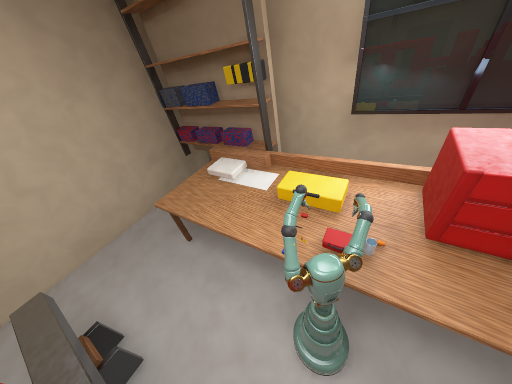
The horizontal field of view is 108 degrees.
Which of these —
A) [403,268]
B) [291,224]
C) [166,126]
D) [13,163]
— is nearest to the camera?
[291,224]

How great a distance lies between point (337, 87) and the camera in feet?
8.229

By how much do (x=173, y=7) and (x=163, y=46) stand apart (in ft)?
1.990

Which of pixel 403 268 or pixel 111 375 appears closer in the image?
pixel 403 268

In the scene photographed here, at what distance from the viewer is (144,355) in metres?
1.929

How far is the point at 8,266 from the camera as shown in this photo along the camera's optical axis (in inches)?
94.69

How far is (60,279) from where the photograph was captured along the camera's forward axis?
9.412 feet

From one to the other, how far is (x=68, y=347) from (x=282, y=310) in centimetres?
180.2

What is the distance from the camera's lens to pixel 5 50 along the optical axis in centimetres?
207.6

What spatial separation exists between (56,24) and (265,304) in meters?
4.263

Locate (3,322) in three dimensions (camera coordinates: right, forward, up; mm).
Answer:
(-3331, 2465, -1722)

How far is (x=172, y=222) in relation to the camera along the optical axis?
11.384 feet

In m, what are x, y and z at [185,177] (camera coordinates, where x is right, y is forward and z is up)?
(-1.673, 4.434, 0.344)

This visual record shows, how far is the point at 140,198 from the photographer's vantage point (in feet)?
11.958

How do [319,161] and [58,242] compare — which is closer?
[319,161]

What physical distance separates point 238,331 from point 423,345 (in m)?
1.670

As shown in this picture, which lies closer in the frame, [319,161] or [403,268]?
[403,268]

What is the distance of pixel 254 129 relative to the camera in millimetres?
3032

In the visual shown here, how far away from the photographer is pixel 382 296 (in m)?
1.216

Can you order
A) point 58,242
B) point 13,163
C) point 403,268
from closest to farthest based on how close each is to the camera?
point 403,268 < point 13,163 < point 58,242

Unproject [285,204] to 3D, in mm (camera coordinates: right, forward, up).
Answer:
(324, 2051, -137)

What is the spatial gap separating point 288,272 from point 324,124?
2.559 metres

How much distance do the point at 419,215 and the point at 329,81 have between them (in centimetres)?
195.7
